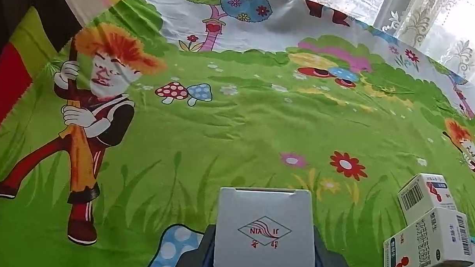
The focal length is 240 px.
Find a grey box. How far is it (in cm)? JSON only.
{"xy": [263, 235], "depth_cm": 9.4}
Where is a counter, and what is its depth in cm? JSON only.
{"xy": [225, 139], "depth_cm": 21.8}
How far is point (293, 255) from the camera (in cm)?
9.0
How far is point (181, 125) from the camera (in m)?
0.219
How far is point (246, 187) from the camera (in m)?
0.195
